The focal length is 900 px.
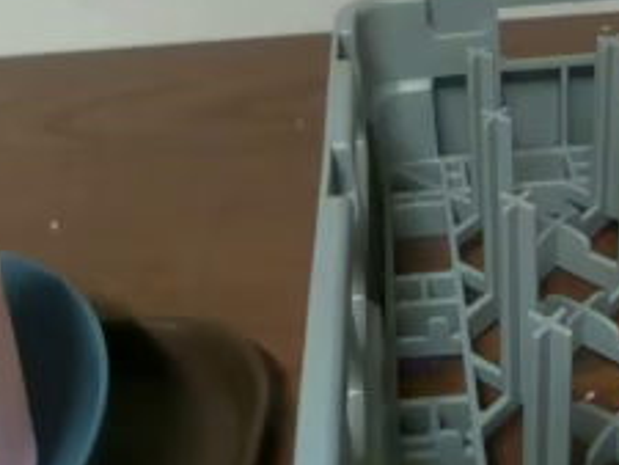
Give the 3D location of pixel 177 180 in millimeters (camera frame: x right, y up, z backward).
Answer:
(-68, 28, -476)

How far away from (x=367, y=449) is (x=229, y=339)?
0.460ft

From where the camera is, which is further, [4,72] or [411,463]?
[4,72]

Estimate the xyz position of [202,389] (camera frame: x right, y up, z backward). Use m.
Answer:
(-0.039, -0.057, -0.343)

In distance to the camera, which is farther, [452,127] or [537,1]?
[452,127]

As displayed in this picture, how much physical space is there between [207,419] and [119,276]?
0.359 ft

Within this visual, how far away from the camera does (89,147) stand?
0.521 m

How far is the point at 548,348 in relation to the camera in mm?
222

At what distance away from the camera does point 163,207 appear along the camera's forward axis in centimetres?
45.8

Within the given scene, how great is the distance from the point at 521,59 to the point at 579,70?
3.8 centimetres

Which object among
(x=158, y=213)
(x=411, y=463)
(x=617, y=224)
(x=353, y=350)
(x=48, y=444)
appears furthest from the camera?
(x=158, y=213)

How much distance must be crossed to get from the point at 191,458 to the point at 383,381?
0.077 meters

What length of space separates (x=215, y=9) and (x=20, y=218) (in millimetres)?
214

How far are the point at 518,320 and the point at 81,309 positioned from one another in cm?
14.9

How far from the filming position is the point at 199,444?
0.322 meters

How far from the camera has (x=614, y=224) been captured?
38.4cm

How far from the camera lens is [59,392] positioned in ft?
1.061

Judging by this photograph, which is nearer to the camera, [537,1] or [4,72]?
[537,1]

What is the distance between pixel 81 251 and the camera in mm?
437

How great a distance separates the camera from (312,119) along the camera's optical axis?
0.510 m

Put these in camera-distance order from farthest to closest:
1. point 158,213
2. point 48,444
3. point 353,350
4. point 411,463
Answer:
point 158,213
point 48,444
point 411,463
point 353,350

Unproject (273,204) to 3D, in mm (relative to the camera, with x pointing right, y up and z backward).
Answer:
(-17, 14, -446)

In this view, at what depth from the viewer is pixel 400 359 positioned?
335 millimetres
